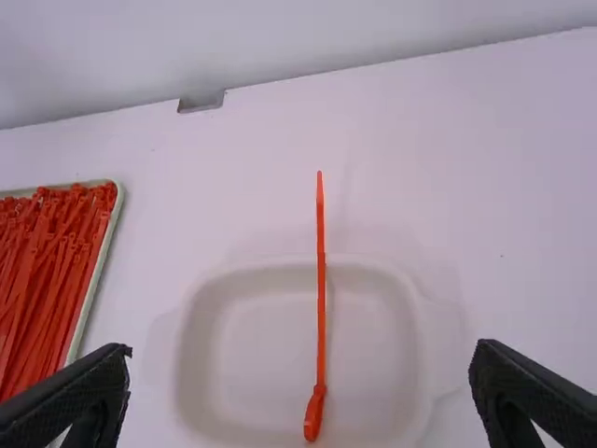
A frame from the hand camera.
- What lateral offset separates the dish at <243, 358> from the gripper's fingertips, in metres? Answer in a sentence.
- Seen from the wrist camera, the dish at <243, 358> is offset from the fingertips by 0.049 m left.
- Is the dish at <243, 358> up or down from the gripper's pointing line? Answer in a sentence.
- In the gripper frame, pointing straight at the dish at <243, 358> requires the gripper to move down.
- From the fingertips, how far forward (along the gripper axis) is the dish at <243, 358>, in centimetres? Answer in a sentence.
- In the gripper's forward direction, the gap from the tips to the dish at <243, 358> measures 15.9 cm.
